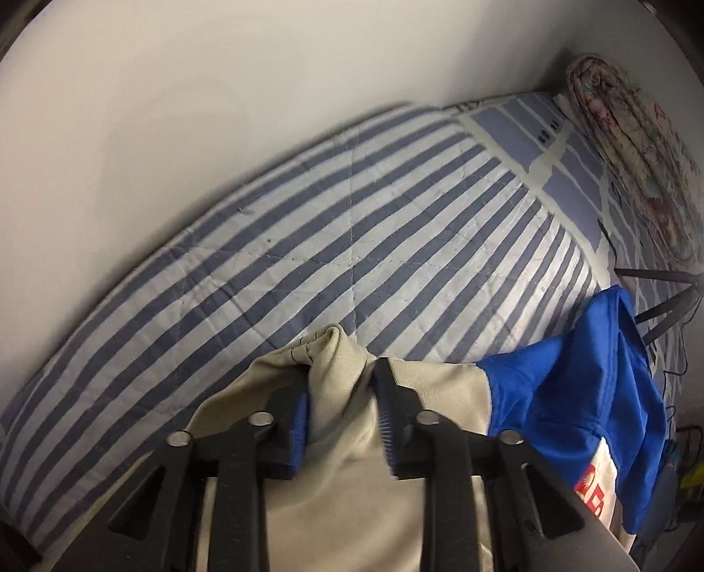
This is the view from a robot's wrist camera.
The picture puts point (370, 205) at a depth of 207 mm.
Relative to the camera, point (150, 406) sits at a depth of 127 mm.
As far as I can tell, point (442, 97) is 297 mm from the camera.
